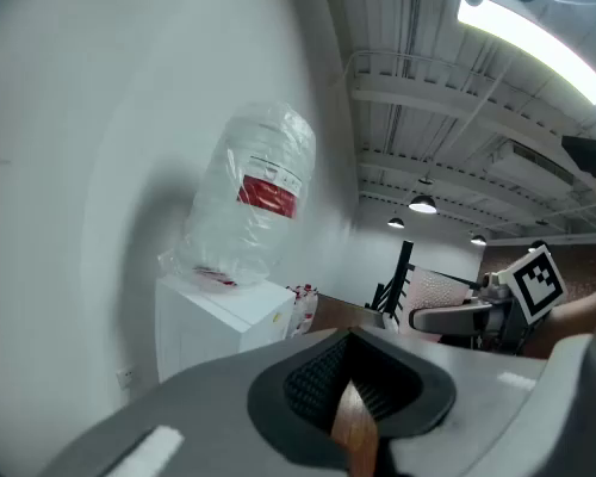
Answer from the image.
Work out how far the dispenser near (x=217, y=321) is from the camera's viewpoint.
That's 33.0 cm.
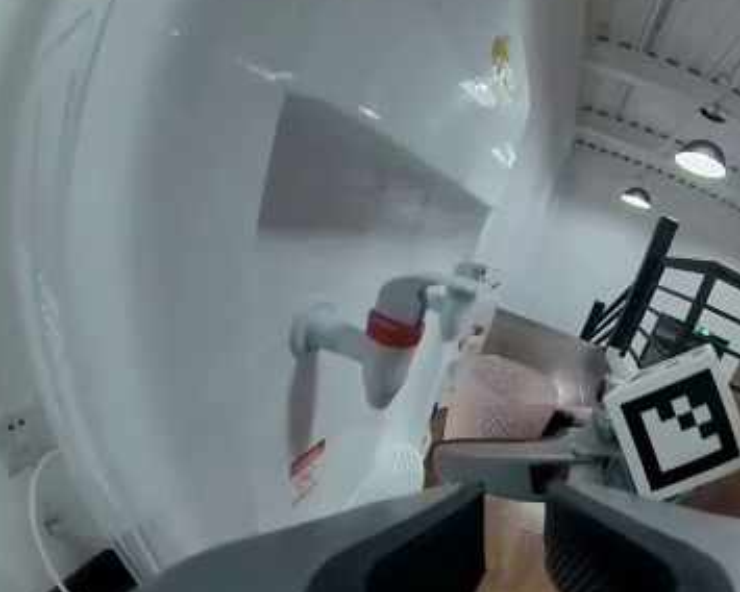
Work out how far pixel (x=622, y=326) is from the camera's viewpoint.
That's 206.8 cm.
